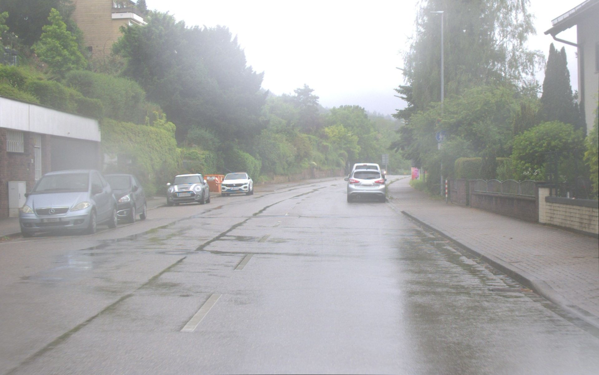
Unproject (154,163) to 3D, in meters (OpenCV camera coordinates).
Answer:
(-8.62, -1.18, 64.45)

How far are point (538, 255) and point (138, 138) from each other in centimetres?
4467

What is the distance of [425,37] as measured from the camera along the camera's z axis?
63274 mm

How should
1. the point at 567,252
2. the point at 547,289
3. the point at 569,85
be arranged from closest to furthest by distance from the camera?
the point at 547,289 → the point at 567,252 → the point at 569,85

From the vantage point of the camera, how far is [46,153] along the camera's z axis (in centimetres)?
3746

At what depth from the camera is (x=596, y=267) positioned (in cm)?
1580

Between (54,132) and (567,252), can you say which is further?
(54,132)

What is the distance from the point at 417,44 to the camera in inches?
2435

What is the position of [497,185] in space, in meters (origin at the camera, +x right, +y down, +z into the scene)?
(6.52, 0.07, 34.83)

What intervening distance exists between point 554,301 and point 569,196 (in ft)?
46.5

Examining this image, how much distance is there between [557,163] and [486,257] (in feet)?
25.9

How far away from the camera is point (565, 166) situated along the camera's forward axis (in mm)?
24572

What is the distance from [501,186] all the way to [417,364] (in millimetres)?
26579

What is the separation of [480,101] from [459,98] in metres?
11.4

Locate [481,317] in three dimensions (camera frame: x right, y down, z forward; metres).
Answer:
(1.94, 1.40, 11.28)

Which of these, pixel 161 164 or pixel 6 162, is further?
pixel 161 164

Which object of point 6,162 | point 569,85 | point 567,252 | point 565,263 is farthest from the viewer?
point 569,85

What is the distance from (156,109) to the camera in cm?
7239

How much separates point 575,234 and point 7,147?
18.2 m

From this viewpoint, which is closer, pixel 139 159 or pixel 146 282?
pixel 146 282

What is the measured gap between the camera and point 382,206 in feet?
158

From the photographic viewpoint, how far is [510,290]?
1374 cm

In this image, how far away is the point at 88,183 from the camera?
2677 centimetres
